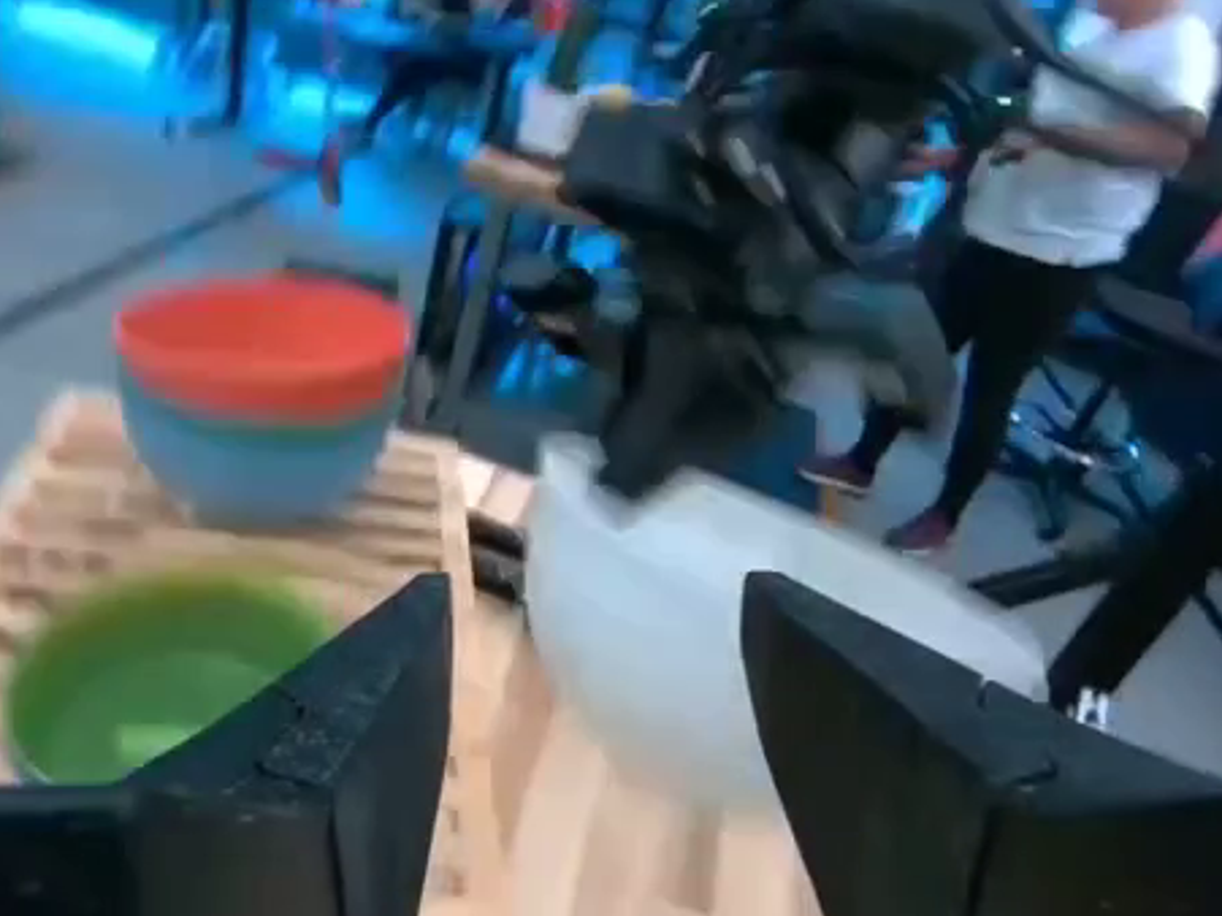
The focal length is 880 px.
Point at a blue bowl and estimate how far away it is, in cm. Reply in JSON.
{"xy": [256, 475], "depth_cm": 42.7}
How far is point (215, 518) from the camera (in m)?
0.46
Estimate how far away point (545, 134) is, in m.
2.12
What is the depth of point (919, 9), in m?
0.27
